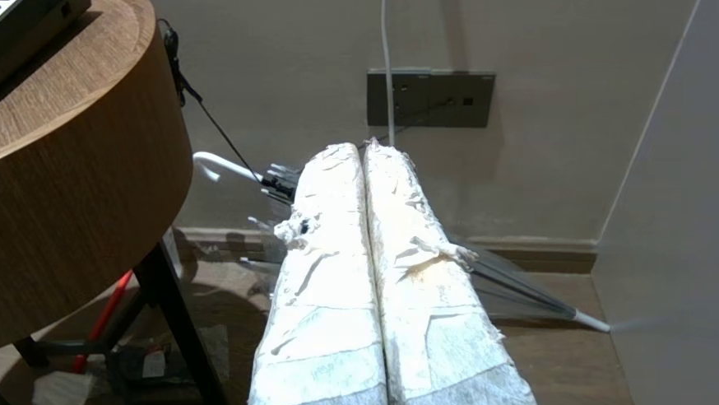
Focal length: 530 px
Operator: Which is closer: pixel column 156, row 344, the wall socket seen at column 430, row 98?
A. the wall socket seen at column 430, row 98
B. pixel column 156, row 344
Robot: A
Operator: Estimate depth: pixel column 134, row 151.
A. 21 cm
B. 41 cm
Robot: B
Operator: Work out how far pixel column 702, row 359 is from the camera's viewpoint.
A. 36 cm
B. 64 cm
C. 114 cm
D. 21 cm
Robot: B
Operator: Who's closer to the camera, pixel column 119, row 318 or pixel column 190, row 25?
A. pixel column 190, row 25
B. pixel column 119, row 318
Robot: A
Operator: Depth to pixel column 623, row 389, please.
A. 85 cm
B. 128 cm
Robot: A
Operator: What is the depth value of pixel column 587, row 223?
A. 44 cm
B. 94 cm
C. 21 cm
Robot: B
Operator: Taking depth into account, what's the distance between pixel column 190, row 25 and the wall socket seen at column 430, row 98?
A. 35 cm
B. 17 cm
C. 8 cm
Robot: A
